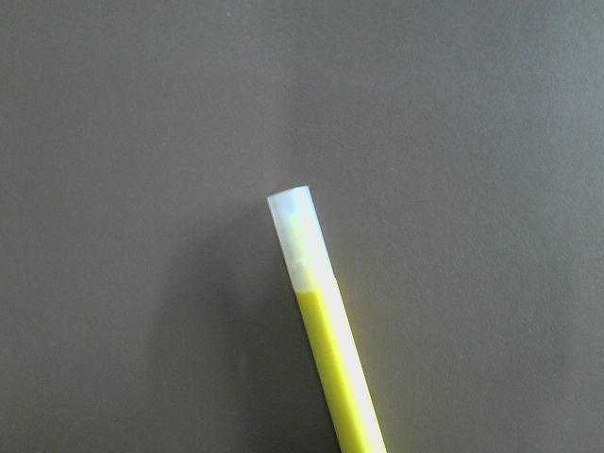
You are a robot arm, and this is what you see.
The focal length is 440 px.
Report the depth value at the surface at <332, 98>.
16.2 centimetres

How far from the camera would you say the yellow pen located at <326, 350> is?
15.1 centimetres

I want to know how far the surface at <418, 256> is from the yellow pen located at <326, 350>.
4.9 centimetres

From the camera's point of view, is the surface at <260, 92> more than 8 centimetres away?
Yes

